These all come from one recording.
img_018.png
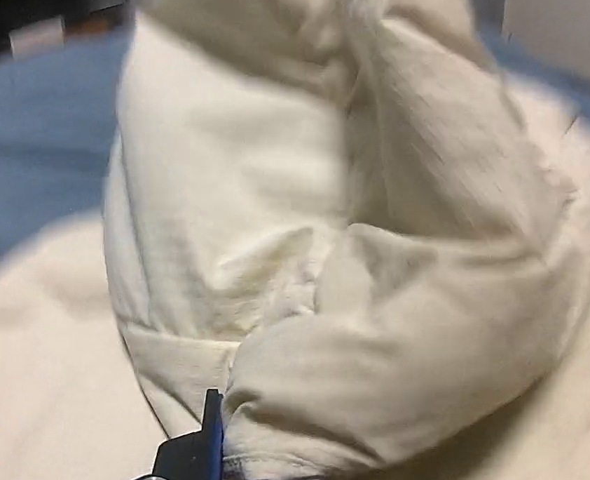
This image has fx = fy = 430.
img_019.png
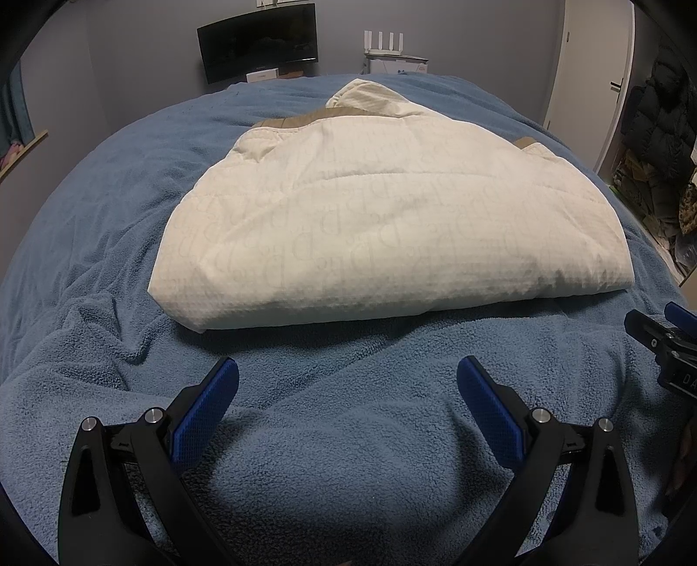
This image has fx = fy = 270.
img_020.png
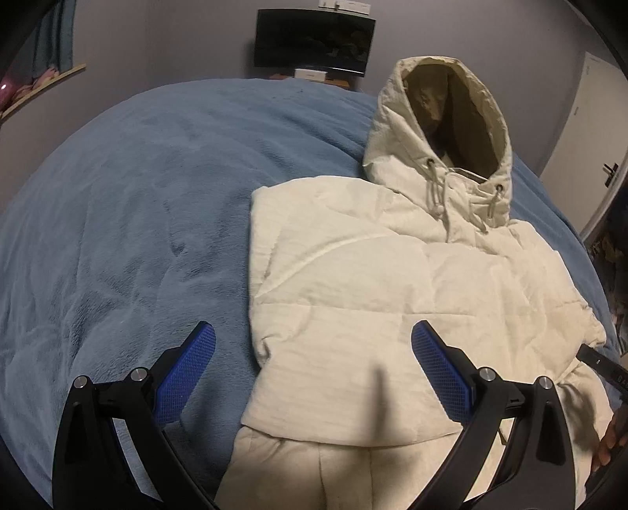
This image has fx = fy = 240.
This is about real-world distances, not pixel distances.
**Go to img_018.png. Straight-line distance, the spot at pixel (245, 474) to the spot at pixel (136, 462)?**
I'd say 85 mm.

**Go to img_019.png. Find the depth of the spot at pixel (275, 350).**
Maybe 175 mm.

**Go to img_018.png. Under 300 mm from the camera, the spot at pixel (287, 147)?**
yes

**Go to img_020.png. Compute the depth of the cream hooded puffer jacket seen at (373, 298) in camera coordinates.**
That's 164 mm.

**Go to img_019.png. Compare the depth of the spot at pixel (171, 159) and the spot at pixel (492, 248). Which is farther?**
The spot at pixel (171, 159) is the more distant one.

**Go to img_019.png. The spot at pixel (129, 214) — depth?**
It's 275 mm away.

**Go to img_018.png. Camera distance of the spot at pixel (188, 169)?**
Roughly 147 mm.

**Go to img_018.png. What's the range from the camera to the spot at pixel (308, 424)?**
Somewhere near 91 mm.

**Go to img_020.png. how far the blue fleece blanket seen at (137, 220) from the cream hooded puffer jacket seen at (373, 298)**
About 279 mm apart.

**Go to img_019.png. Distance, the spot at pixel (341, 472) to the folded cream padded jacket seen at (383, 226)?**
~144 mm

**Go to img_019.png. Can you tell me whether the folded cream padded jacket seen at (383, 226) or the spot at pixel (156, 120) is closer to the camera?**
The folded cream padded jacket seen at (383, 226) is in front.

